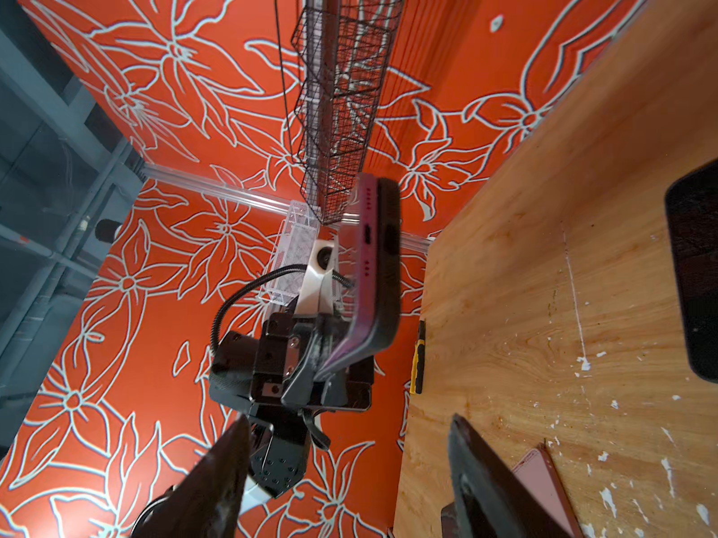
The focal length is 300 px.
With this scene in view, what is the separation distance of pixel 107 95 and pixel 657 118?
98.9cm

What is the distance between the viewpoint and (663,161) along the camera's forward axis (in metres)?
0.28

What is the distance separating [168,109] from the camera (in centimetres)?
68.7

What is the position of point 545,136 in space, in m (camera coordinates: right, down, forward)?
(0.291, -0.195, 0.477)

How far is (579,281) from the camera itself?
34.9 centimetres

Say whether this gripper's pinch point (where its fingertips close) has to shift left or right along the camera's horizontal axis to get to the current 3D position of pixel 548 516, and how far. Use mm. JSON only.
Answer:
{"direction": "right", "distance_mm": 42}

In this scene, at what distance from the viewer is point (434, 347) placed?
73.9 centimetres

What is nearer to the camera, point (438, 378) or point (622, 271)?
point (622, 271)

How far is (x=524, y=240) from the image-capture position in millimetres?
470

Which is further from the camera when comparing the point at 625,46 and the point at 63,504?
the point at 63,504

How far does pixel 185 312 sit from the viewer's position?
2.770ft

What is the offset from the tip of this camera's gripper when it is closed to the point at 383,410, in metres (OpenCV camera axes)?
(0.070, 0.319, 0.756)

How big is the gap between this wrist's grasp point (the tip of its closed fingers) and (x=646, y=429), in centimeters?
28.9

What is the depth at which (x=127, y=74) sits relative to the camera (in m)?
0.61

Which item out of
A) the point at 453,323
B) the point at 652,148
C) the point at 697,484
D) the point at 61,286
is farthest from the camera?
the point at 61,286

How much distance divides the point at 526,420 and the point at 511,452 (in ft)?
0.16

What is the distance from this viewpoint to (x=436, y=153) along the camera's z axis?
2.156ft

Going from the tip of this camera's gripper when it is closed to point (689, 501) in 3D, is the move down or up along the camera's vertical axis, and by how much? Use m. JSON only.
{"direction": "down", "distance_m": 0.100}

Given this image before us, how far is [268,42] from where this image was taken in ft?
1.62

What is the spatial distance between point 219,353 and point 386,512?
0.72 meters

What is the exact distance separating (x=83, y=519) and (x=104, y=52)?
3.117 ft

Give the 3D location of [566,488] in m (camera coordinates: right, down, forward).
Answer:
(0.203, 0.201, 0.309)

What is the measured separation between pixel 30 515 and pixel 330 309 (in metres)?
0.94

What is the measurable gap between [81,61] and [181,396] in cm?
75.0

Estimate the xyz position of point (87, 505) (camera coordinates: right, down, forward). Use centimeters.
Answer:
(-62.5, 51.0, 68.7)

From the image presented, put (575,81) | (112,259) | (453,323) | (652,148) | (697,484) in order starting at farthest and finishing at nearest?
(112,259) → (453,323) → (575,81) → (652,148) → (697,484)
